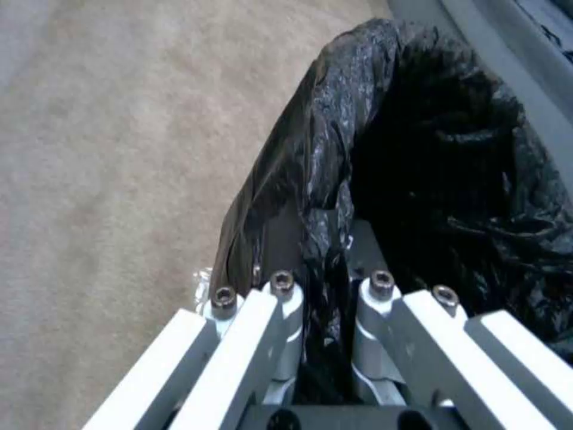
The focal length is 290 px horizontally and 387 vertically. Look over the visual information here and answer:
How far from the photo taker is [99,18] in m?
0.66

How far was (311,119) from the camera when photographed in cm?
11.4

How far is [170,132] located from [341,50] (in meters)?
0.52

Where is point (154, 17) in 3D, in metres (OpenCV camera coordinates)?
(-0.339, -0.375, 0.733)

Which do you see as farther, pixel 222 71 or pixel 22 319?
pixel 222 71

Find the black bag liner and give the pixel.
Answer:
[317, 197]

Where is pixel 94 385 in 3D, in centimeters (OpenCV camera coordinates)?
(-23.6, 15.6, 35.3)

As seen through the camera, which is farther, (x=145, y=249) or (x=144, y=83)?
(x=144, y=83)

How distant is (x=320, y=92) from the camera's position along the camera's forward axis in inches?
4.71

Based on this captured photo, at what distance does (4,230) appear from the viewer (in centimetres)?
39.4

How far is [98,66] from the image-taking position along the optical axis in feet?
1.94

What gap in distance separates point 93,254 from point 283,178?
0.42 metres

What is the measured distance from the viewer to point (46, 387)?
0.34m

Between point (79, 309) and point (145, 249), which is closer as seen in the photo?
point (79, 309)

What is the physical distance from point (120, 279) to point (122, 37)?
0.46 meters

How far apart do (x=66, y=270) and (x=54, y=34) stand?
42.1 cm

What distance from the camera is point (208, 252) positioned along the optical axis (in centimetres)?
48.8

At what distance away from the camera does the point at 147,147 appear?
21.29 inches
